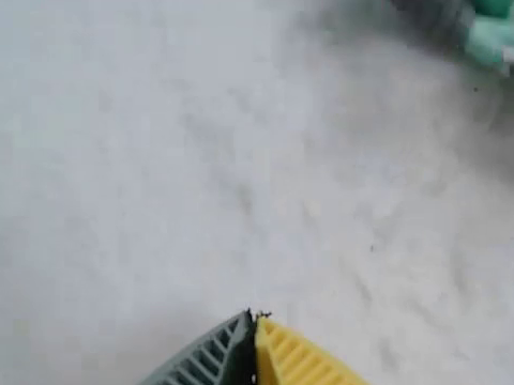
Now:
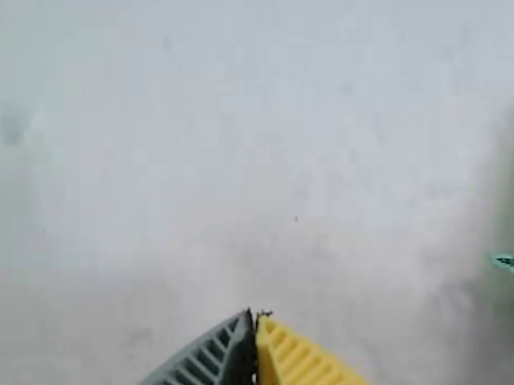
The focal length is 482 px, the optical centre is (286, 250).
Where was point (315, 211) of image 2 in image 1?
[172, 11]
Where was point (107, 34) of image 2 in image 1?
out of view
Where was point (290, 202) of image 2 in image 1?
[147, 11]
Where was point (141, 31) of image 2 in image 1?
out of view
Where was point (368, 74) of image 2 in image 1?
out of view
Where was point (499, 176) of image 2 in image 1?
out of view
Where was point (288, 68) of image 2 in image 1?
out of view
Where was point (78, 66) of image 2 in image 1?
out of view
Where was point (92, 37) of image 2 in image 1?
out of view
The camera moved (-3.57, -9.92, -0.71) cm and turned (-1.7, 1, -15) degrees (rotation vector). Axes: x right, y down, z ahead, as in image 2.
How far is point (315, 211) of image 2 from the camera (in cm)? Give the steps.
In image 1: (172, 11)
Lens distortion: small
Without the rotation = (172, 11) rotated by (1.7, -1, 15) degrees = (230, -31)
Disparity in y = -31 - 211 = -242 px
Pixels from centre = -31 - 250 = -281 px
Depth = (focal length * move down - pixels from centre * move ahead) / disparity = (482 * (-9.92) - (-281) * (-0.71)) / (-242) = (-4781.44 - 199.51) / (-242) = -4980.95 / (-242) = 20.6 cm
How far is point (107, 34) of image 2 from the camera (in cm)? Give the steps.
In image 1: out of view, so can't triangulate
Estimated depth ≈ 23.9 cm
